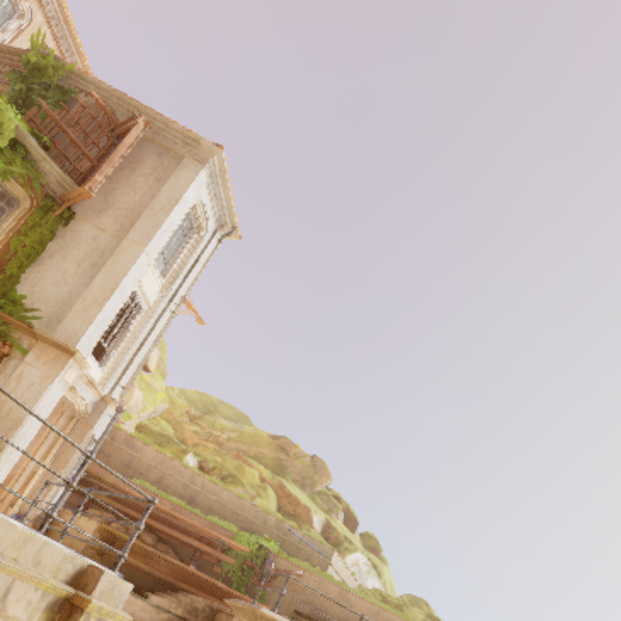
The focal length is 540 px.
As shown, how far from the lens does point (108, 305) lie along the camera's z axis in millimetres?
15513

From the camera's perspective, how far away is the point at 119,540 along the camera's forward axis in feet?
44.6

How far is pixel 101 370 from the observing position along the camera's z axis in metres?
16.5

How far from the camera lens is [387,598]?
83.7 ft

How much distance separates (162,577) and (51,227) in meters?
10.5

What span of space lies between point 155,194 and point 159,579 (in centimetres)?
1171

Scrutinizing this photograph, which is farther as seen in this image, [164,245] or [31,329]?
[164,245]

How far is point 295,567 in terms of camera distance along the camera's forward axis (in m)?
17.7

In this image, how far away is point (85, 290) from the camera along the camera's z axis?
1544 cm

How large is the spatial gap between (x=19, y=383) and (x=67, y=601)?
9796mm

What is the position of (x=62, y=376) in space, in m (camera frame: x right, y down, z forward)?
(-6.61, 1.81, 14.03)

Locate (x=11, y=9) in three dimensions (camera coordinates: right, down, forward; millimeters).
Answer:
(-10821, -10532, 21154)

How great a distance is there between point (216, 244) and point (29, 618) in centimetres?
1687

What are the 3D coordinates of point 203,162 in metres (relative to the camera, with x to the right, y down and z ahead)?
(-3.59, -4.67, 18.81)

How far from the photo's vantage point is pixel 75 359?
47.1ft

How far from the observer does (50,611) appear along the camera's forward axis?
16.2 feet

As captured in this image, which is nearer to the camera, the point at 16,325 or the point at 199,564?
the point at 16,325

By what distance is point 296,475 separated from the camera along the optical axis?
32151mm

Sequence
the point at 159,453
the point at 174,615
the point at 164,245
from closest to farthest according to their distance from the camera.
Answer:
the point at 174,615
the point at 164,245
the point at 159,453

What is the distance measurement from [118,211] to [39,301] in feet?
12.6

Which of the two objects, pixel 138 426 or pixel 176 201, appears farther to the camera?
pixel 138 426

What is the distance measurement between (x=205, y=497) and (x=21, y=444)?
780cm

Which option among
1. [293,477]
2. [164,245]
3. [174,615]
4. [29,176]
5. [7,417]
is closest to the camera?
[174,615]
